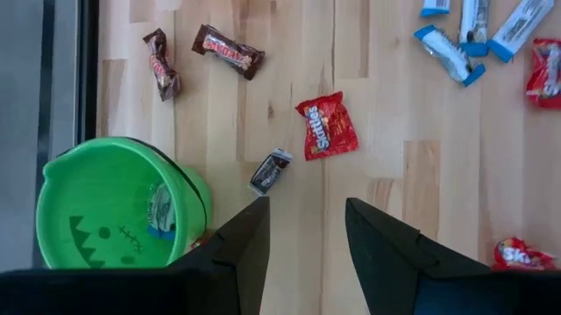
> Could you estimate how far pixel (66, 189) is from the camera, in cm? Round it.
31 cm
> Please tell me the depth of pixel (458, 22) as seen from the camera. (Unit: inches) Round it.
13 in
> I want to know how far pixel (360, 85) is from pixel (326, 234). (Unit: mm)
199 mm
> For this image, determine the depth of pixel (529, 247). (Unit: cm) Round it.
32 cm
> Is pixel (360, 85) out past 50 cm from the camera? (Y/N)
N
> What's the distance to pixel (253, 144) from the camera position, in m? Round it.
0.39 m
